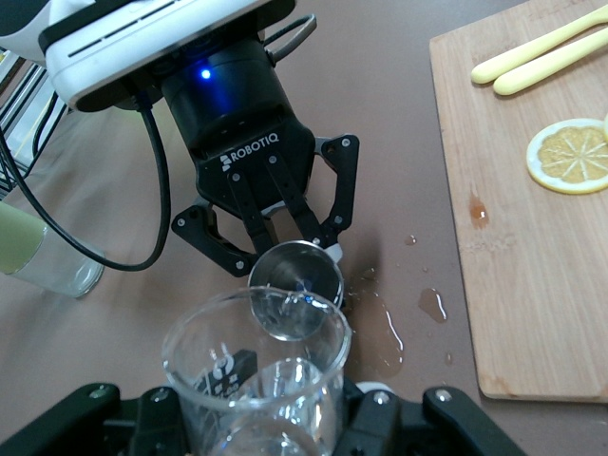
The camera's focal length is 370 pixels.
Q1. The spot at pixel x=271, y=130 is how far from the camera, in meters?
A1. Approximately 0.233 meters.

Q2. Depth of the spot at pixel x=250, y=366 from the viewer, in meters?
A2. 0.136 meters or so.

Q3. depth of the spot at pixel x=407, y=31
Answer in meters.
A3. It's 0.421 meters away.

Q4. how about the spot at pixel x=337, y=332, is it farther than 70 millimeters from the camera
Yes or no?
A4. Yes.

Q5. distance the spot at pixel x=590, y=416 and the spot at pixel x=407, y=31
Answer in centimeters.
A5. I'd say 40.0 centimeters.

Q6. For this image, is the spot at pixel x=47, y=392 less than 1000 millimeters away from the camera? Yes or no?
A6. Yes.

